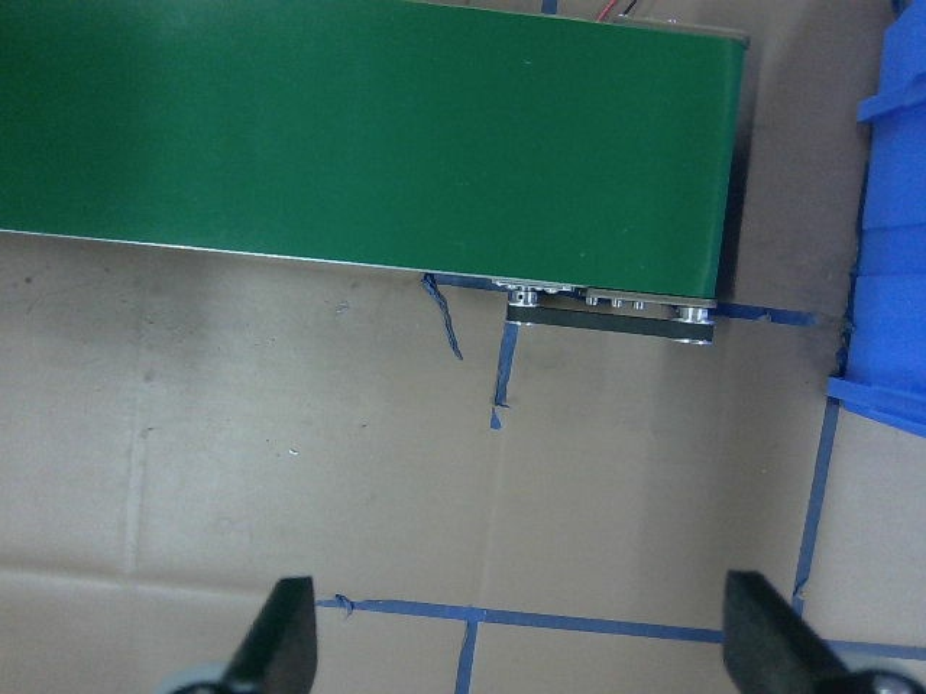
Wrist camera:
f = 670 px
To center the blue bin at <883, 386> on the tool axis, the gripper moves 252 mm right and 3 mm up.
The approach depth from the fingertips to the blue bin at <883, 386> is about 268 mm.
